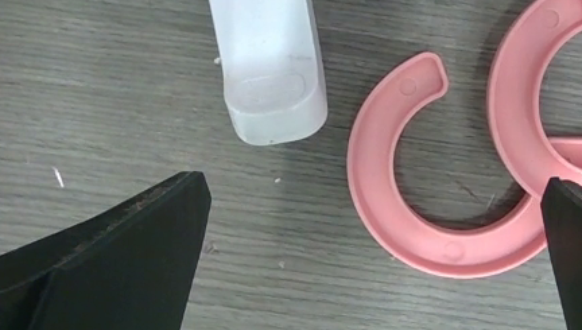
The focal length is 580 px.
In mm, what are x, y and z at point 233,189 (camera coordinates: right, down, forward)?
(-19, 8, 207)

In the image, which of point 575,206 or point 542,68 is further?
point 542,68

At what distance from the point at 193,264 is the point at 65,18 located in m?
0.104

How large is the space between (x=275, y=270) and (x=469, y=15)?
0.111m

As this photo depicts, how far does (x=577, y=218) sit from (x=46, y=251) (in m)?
0.100

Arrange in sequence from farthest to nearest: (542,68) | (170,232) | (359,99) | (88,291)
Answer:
1. (359,99)
2. (542,68)
3. (170,232)
4. (88,291)

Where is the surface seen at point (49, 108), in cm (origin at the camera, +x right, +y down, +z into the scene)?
(-8.0, -2.0, 21.0)

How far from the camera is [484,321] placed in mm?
206

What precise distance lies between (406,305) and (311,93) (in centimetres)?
8.7

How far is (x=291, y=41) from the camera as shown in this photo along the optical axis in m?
0.175

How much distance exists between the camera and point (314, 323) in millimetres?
214

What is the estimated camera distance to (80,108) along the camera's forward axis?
20.8cm

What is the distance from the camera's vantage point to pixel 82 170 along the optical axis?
213 millimetres

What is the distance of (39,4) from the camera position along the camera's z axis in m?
0.203

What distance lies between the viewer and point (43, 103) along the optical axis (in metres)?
0.209

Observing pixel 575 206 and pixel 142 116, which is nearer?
pixel 575 206

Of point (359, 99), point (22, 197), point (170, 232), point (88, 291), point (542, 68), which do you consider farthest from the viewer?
point (22, 197)

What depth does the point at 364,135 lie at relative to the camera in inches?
7.63

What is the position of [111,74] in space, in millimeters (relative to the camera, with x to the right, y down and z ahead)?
(-59, -31, 204)

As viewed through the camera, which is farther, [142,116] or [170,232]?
[142,116]

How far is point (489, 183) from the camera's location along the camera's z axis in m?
0.195

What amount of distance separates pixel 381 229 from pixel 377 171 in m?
0.020

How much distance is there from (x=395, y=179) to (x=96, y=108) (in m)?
0.104
